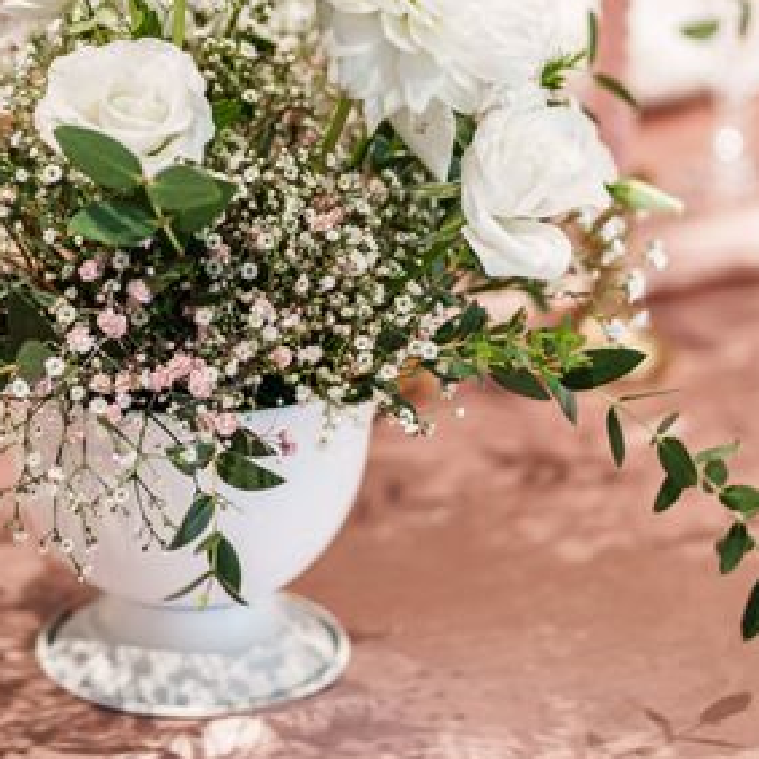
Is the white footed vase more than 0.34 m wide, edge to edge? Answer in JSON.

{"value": false}

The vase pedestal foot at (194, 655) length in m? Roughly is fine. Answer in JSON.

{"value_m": 0.1}

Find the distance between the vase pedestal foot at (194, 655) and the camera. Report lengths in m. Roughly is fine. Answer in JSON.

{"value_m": 1.4}

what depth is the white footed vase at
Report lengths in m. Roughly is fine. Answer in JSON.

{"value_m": 1.4}

